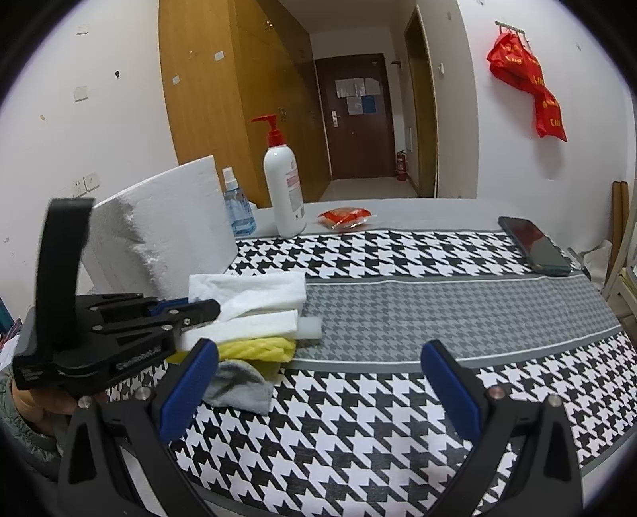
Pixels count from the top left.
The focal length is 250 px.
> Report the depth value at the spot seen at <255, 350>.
6.3 inches.
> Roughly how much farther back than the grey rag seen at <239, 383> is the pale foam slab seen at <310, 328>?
1.9 inches.
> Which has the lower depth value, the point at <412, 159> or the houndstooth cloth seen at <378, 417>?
The houndstooth cloth seen at <378, 417>.
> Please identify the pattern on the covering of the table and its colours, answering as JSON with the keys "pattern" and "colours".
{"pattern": "houndstooth", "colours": ["black", "white", "grey"]}
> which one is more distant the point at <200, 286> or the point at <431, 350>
The point at <200, 286>.
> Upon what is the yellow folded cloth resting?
A grey cloth
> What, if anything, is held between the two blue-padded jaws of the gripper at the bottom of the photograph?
The two blue-padded jaws are open and hold nothing between them.
